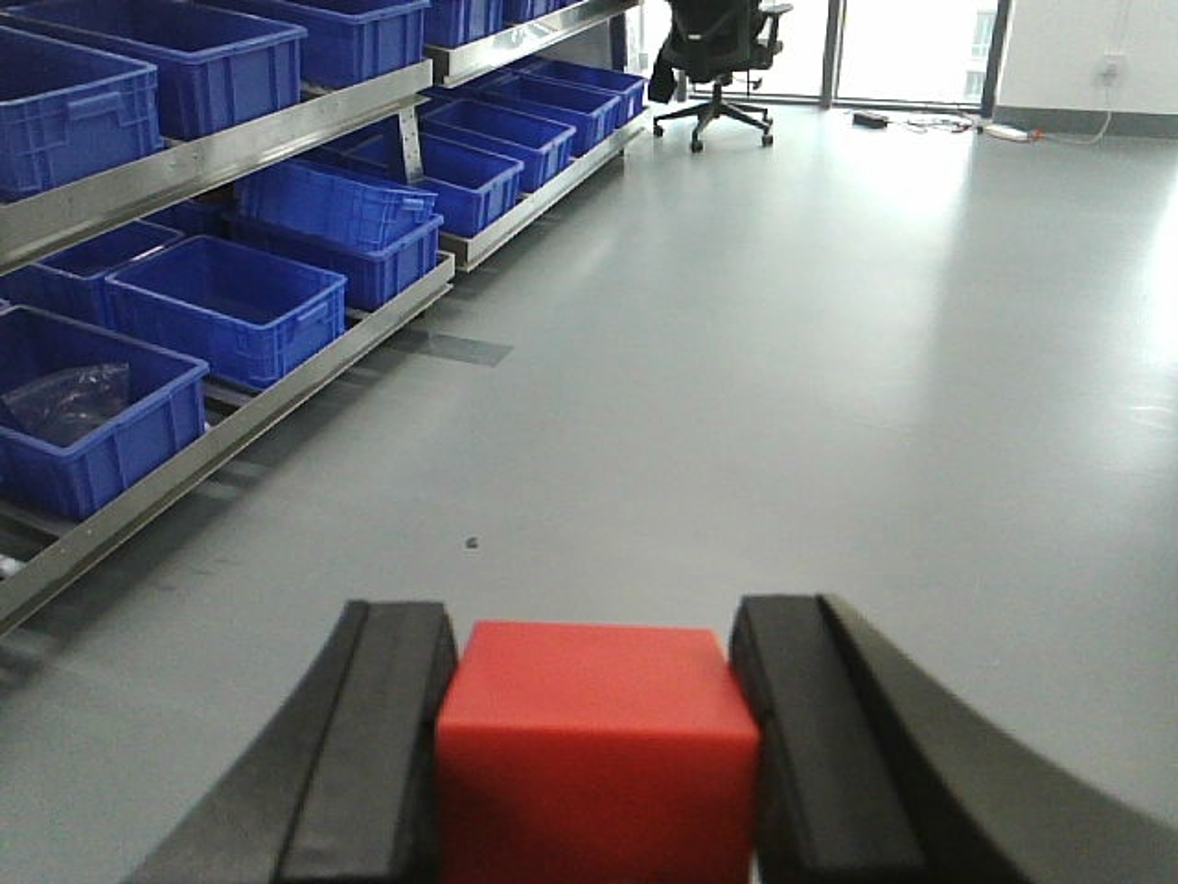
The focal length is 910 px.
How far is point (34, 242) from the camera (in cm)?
138.0
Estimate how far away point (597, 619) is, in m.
1.618
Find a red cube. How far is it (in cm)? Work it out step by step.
Position in the image: (600, 748)
Opposite edges: (435, 752), (759, 752)
Size in pixels = 759 - 435 = 324 px
Real size ≈ 3.4 cm
Distance from the camera = focal length * real size / size in pixels = 910 * 3.4 / 324 = 9.5 cm
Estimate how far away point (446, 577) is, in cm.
173.5
